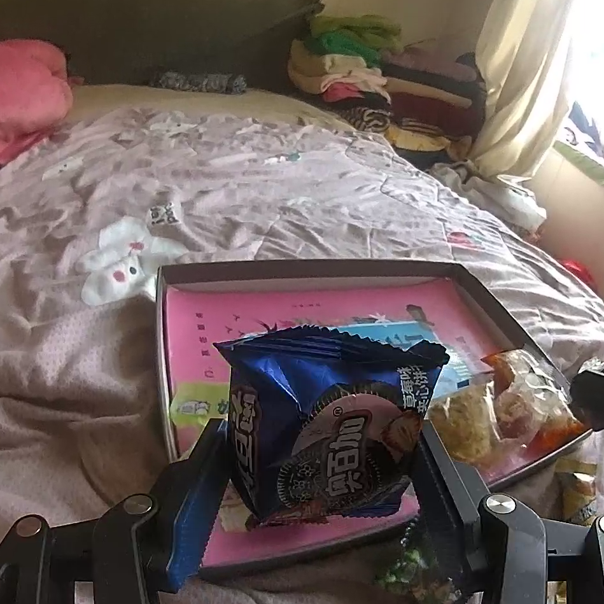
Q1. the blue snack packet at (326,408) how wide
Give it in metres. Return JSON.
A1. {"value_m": 0.054}

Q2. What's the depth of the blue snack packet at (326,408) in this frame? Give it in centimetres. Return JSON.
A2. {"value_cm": 9.1}

